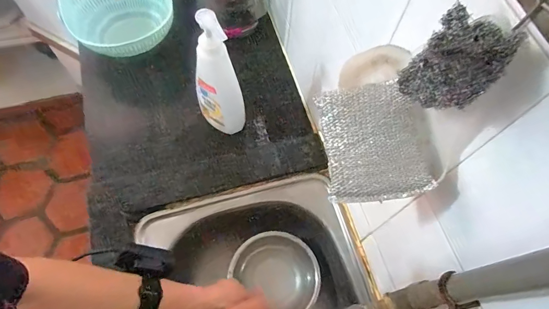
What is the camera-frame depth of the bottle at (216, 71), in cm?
62.2
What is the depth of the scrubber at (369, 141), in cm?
34.4
